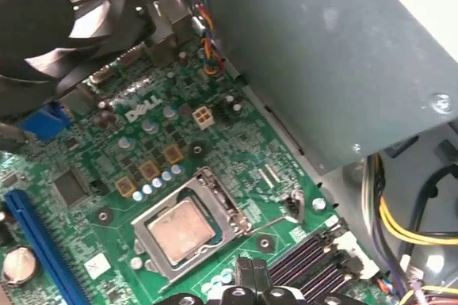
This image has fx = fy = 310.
**Question:** will need to grip the small square silver-topped cpu at (181, 230), how wide is it
(a) 0.7 centimetres (b) 7.0 centimetres (c) 1.5 centimetres (d) 3.3 centimetres
**Answer:** (d) 3.3 centimetres

**Question:** Give me the direct distance from the green motherboard at (88, 216) to the black fan at (30, 15).
(a) 23.7 centimetres (b) 12.8 centimetres
**Answer:** (b) 12.8 centimetres

